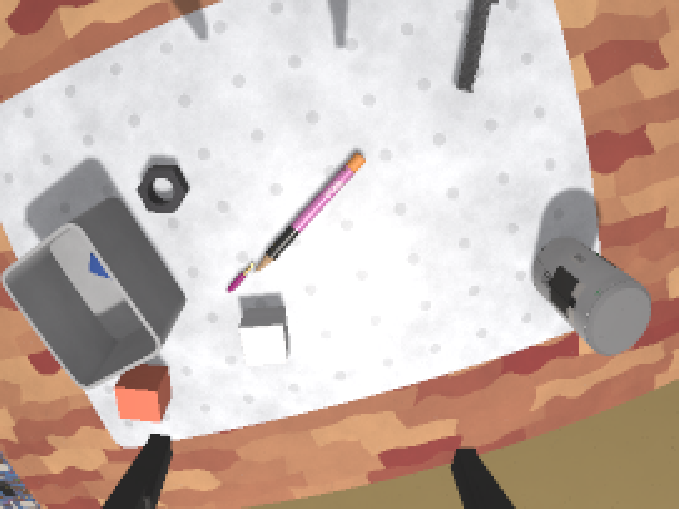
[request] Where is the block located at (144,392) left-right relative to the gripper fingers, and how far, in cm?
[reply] left: 15.7
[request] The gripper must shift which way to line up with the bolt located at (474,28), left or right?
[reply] right
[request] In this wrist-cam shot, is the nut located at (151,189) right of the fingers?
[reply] no
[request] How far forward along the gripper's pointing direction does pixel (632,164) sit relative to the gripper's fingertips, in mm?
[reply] 307
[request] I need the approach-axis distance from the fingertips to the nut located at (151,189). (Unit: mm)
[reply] 305
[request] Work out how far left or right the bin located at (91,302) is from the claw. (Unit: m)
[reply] left: 0.217
